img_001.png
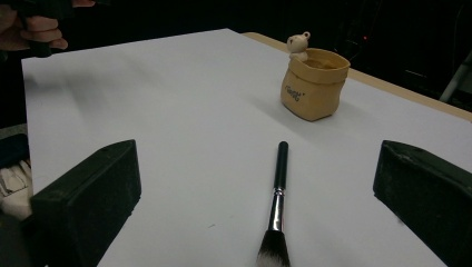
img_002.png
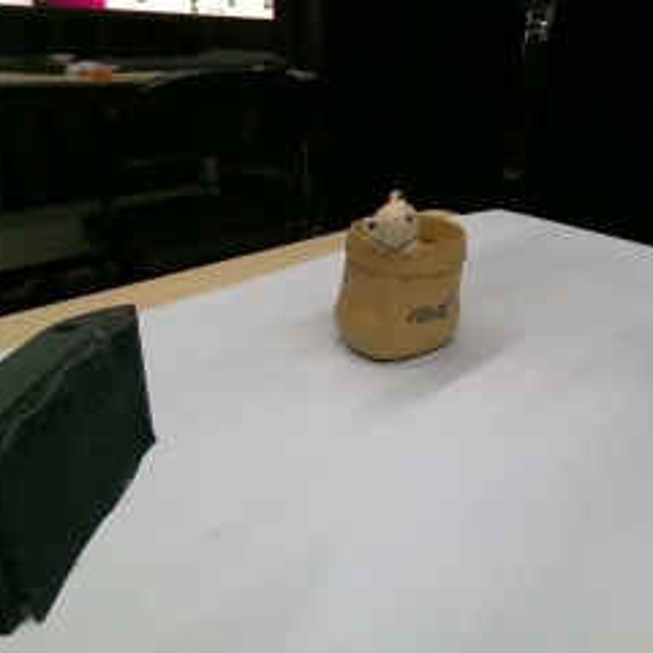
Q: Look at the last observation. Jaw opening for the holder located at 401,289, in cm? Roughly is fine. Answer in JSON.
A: {"answer_cm": 7}
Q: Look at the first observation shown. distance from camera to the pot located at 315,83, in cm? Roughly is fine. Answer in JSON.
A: {"answer_cm": 30}
